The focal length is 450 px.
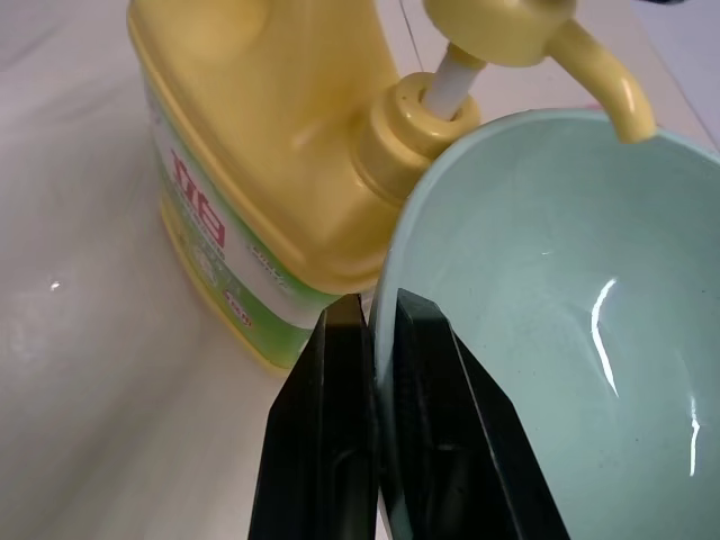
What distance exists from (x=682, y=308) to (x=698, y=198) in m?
0.038

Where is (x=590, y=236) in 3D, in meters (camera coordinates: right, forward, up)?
(0.073, 0.137, 0.010)

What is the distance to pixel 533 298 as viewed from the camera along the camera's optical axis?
139 mm

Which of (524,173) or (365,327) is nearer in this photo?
(365,327)

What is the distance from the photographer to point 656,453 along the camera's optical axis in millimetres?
134

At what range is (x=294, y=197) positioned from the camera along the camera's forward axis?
0.126 m

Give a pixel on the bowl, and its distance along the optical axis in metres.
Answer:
[563,325], 0.142 metres

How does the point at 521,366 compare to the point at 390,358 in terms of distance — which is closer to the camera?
the point at 390,358

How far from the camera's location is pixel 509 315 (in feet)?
0.447

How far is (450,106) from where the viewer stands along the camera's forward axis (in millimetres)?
106

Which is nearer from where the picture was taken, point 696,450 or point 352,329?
point 352,329

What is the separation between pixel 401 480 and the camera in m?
0.066

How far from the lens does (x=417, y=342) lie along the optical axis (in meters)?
0.070

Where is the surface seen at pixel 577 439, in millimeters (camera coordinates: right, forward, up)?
(67, 132, -51)

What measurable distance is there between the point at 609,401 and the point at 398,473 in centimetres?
10.4

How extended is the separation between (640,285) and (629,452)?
0.171 feet

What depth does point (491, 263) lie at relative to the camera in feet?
0.426
